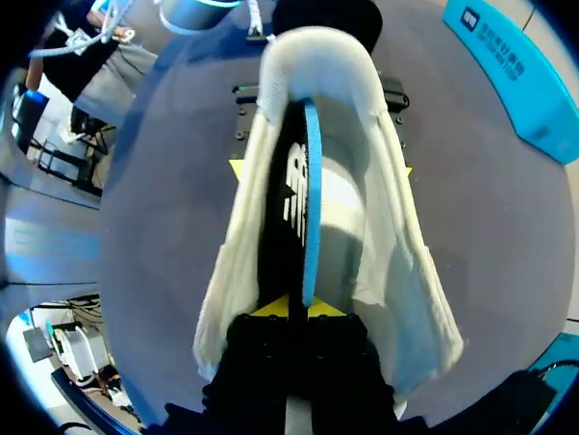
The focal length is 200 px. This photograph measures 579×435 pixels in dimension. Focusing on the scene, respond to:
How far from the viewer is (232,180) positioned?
0.176m

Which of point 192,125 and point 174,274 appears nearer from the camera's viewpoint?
point 174,274

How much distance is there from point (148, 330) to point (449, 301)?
321mm

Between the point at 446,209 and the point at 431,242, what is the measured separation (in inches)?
1.42

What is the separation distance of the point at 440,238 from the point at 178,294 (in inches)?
9.89

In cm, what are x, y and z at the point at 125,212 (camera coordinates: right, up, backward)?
(-20.9, 0.8, -19.5)

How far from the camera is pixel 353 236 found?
14.8cm

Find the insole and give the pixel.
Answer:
[294,201]

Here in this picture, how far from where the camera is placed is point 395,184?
73 mm

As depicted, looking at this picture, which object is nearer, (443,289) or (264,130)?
(264,130)

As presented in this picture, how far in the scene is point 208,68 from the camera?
213 mm

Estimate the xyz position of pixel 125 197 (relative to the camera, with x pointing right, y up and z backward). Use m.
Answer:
(-0.213, 0.026, -0.198)

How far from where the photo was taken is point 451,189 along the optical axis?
14.7 cm

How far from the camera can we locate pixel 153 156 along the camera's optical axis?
7.85 inches

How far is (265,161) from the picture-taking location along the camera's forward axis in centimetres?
8.8

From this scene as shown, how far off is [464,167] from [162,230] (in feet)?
1.054

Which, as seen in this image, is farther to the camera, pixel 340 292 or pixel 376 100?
pixel 340 292

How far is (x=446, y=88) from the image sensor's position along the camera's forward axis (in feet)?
0.530
